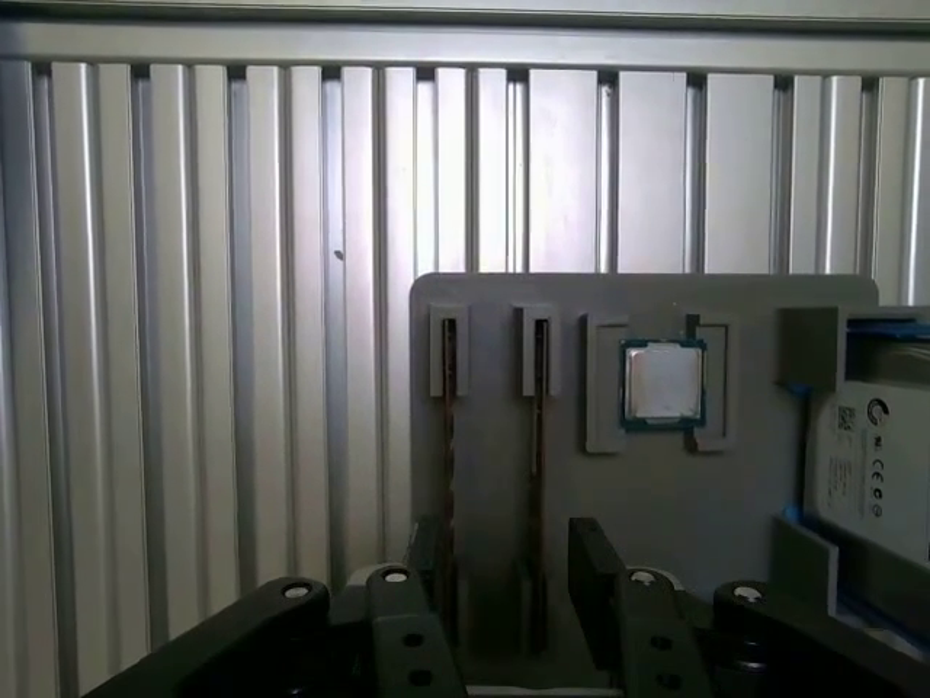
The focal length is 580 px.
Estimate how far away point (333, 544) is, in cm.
25.7
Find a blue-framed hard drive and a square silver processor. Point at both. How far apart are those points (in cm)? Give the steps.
Blue-framed hard drive: at (871, 466), depth ≈ 21.2 cm
Square silver processor: at (664, 384), depth ≈ 23.9 cm
Difference in the image plane ≈ 7.5 cm
Depth difference = 23.9 - 21.2 = 2.7 cm
Straight-line distance = √(difference in the image plane² + depth difference²) = √(7.5² + 2.7²) = 8.0 cm
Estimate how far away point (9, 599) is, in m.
0.253
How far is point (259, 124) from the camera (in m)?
0.246
